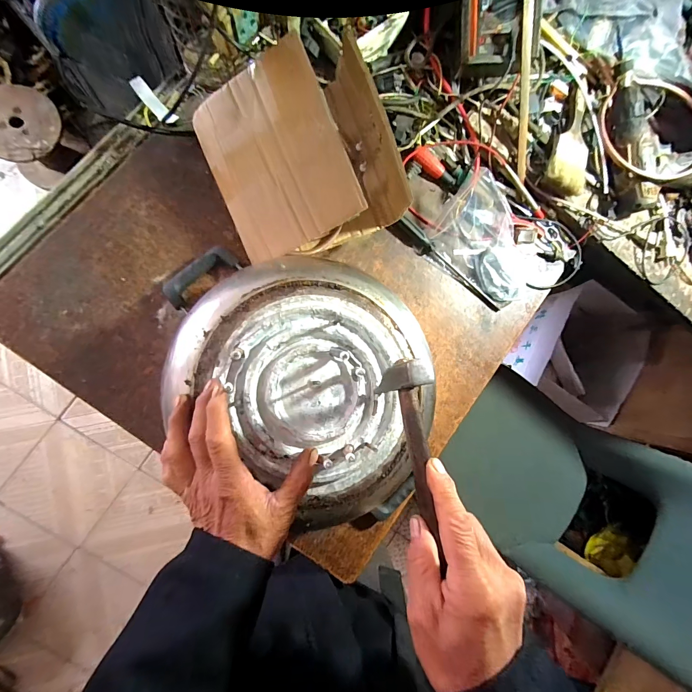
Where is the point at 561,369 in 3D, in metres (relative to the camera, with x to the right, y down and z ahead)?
(0.776, 0.084, 1.254)

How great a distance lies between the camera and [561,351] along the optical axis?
1.234 m

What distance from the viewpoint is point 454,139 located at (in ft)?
1.797

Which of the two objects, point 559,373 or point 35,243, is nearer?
point 35,243

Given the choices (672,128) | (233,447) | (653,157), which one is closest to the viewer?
(233,447)

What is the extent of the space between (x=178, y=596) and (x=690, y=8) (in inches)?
44.45

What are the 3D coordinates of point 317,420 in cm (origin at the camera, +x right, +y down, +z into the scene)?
(-2.8, 7.5, 35.0)

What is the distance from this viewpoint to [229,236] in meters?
0.483

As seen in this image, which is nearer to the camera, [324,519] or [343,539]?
[324,519]

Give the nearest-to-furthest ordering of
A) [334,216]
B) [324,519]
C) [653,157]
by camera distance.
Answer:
[324,519]
[334,216]
[653,157]

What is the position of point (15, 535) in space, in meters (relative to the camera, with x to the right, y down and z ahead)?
(-1.039, 0.595, 1.094)

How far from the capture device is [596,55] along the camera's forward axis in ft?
1.868

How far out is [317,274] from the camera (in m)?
0.377

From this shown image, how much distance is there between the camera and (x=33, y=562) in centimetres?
110.1

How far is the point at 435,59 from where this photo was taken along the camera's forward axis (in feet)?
1.736

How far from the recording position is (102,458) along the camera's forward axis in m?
1.167

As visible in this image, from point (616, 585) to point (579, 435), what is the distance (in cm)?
34.5

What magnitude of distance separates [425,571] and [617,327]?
139.7 centimetres

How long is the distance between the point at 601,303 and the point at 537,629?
1.165 metres

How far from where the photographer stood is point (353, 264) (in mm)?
521

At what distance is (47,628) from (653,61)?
2.121 m

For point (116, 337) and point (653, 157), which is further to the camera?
point (653, 157)

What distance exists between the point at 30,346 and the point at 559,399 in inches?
53.51
